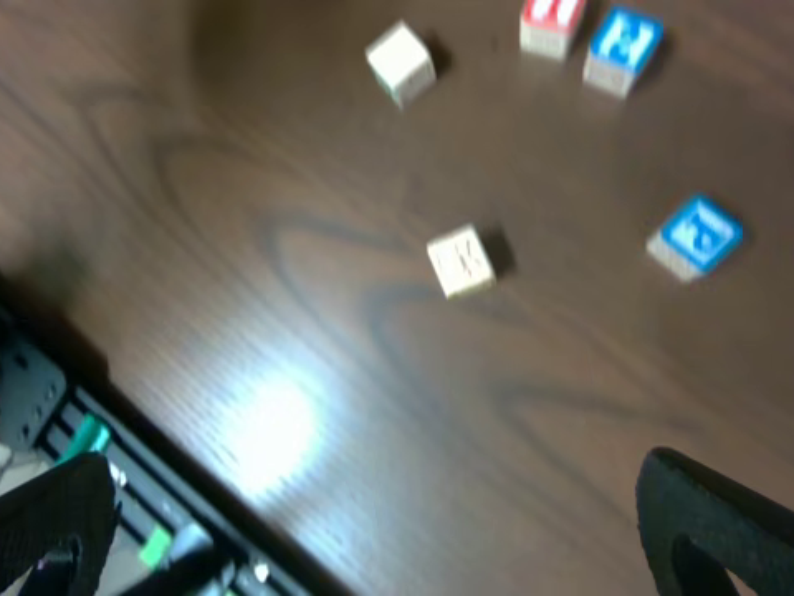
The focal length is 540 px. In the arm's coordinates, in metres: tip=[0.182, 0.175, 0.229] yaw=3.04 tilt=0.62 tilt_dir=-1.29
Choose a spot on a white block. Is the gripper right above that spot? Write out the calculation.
White block: at (399, 57)
Where the gripper would land: (472, 408)
Error right in the picture ≈ -0.037 m
Error up in the picture ≈ 0.213 m
Picture right, in the arm's axes = (cos(yaw), sin(yaw)) = (cos(3.04), sin(3.04)) = (-0.995, 0.101)
Picture up, in the arm's axes = (-sin(yaw), cos(yaw)) = (-0.101, -0.995)
Move = error right · picture right + error up · picture up = -0.037 · (-0.995, 0.101) + 0.213 · (-0.101, -0.995) = (0.015, -0.216) m
New position = tip + move = (0.182, 0.175) + (0.015, -0.216) = (0.197, -0.041) m
Length of the move = √(0.015² + (-0.216)²) = 0.217 m
Lined up (within 0.02 m)? 0.217 ≥ 0.02, so no
